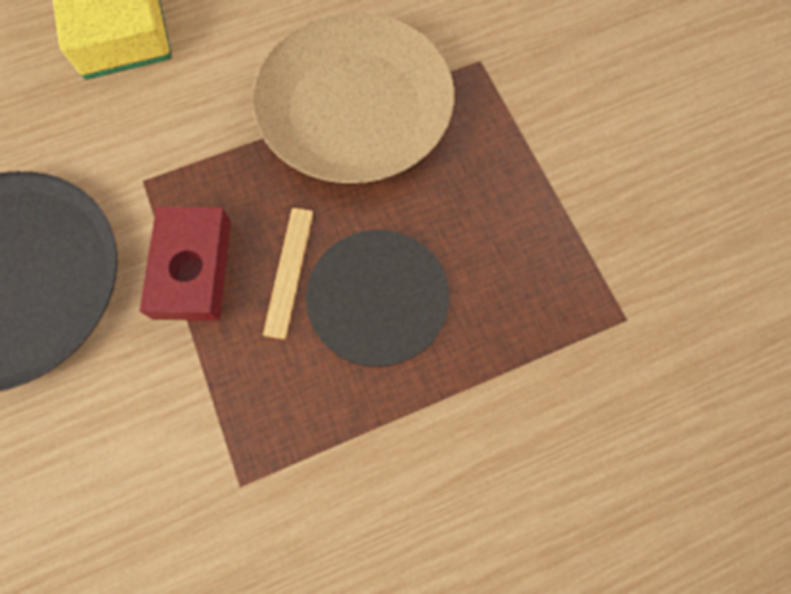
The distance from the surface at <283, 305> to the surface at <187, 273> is 7.3 centimetres.
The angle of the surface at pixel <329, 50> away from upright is 62°.
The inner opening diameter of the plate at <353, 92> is 15.0 centimetres.
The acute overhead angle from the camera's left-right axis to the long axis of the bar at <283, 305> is 81°.
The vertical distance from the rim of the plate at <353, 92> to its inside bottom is 1.8 centimetres.
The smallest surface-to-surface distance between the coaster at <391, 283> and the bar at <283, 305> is 0.8 centimetres.
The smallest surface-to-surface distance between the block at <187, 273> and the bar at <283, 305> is 3.3 centimetres.
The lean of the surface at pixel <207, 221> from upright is 90°.
